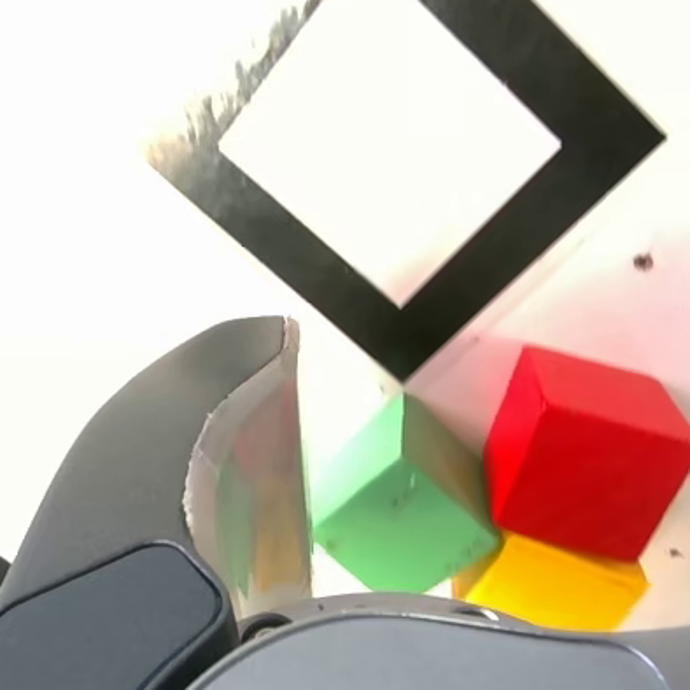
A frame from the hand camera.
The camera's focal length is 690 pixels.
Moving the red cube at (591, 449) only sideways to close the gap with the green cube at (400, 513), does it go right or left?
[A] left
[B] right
A
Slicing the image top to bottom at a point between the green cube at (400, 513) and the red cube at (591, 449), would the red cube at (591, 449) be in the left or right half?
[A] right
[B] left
A
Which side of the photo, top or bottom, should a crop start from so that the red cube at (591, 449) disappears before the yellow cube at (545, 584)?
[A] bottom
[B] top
B
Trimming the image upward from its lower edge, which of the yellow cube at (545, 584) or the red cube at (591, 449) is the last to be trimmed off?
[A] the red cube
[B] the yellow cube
A
